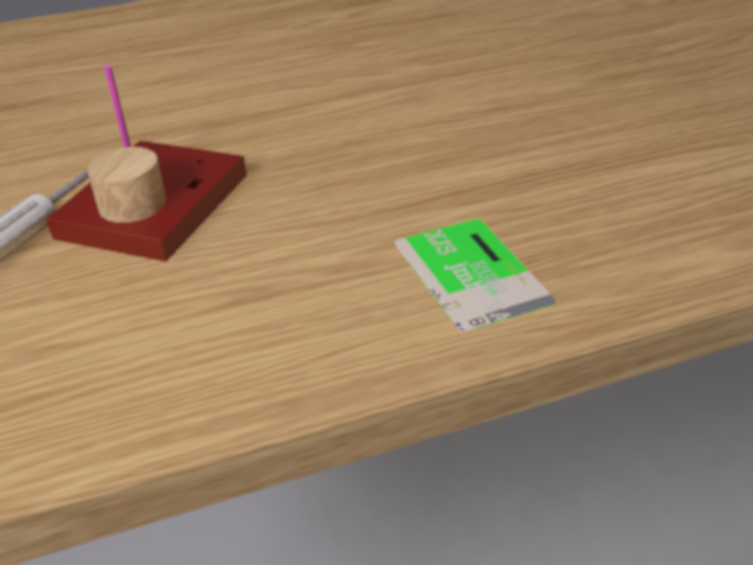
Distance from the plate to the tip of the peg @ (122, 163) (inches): 1.0 in
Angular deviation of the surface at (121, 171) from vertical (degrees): 90 deg
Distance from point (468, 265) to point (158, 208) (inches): 7.1 in
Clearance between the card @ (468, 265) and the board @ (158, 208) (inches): 4.5 in
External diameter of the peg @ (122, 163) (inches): 1.5 in
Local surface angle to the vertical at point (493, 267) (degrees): 90 deg
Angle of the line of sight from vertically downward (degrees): 53 deg
